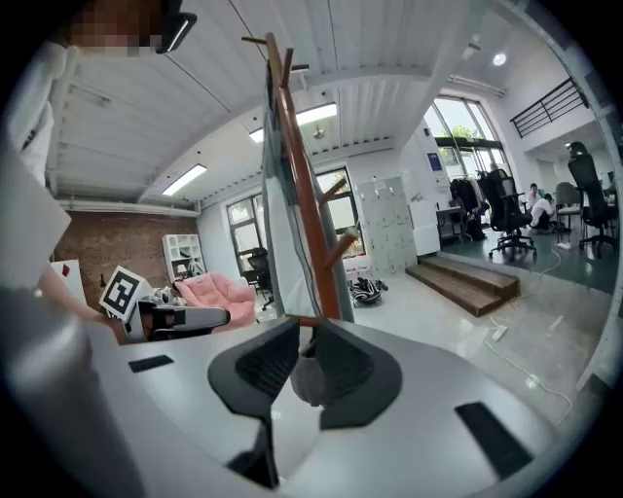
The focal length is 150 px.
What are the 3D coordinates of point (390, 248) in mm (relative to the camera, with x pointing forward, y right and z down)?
(2633, 1550, 21)

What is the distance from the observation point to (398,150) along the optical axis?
2.721 metres

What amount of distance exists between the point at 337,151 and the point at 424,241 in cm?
265.7

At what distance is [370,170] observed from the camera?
9.687ft

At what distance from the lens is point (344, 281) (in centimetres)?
34.4

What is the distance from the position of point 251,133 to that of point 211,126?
0.628m

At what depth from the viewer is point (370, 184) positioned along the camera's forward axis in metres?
2.581

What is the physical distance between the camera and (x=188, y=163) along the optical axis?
6.791ft

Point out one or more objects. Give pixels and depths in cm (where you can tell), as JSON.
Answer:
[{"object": "cap", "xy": [310, 382]}, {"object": "pole", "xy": [301, 194], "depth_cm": 24.7}]

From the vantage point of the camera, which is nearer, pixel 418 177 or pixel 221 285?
pixel 221 285

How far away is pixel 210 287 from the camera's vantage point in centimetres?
157.5

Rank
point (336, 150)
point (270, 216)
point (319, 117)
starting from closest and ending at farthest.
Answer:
point (270, 216)
point (319, 117)
point (336, 150)

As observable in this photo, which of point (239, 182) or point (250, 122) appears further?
point (239, 182)

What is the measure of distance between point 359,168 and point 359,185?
0.728m

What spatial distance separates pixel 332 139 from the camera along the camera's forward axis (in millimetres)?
2600

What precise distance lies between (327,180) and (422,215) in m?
2.270

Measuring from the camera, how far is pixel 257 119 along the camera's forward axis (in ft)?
5.528

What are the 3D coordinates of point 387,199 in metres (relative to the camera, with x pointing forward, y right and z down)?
(2.553, 1.480, -0.911)
